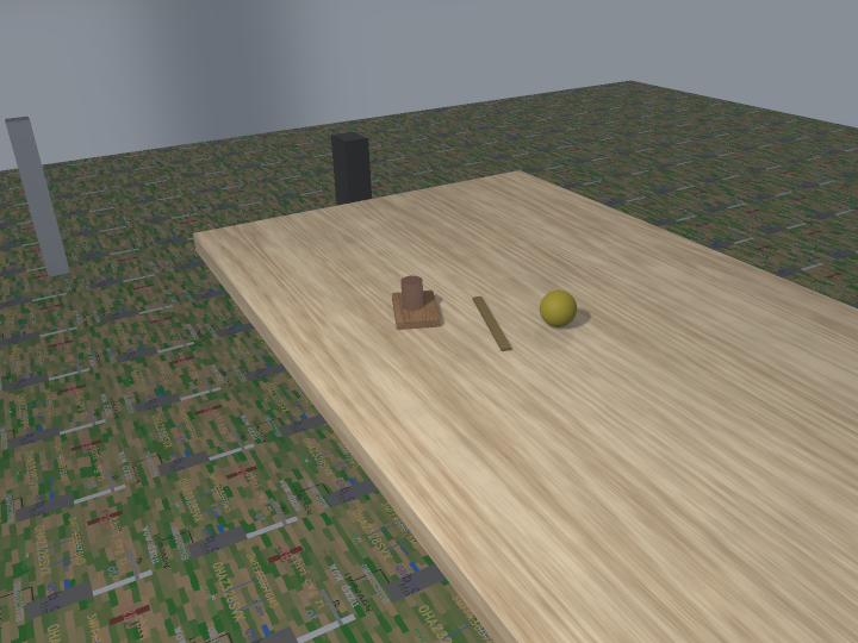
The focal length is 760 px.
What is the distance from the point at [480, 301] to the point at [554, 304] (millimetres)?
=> 105
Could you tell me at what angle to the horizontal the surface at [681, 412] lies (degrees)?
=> 0
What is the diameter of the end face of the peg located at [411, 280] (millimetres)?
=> 24
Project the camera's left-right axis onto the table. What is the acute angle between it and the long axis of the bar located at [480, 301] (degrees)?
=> 79
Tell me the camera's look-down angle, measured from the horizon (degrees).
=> 27
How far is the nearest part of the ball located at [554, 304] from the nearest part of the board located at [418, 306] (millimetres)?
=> 107
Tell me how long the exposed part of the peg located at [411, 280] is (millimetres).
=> 32
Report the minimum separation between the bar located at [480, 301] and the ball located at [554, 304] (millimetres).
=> 46
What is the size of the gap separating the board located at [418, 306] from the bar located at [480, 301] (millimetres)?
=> 45
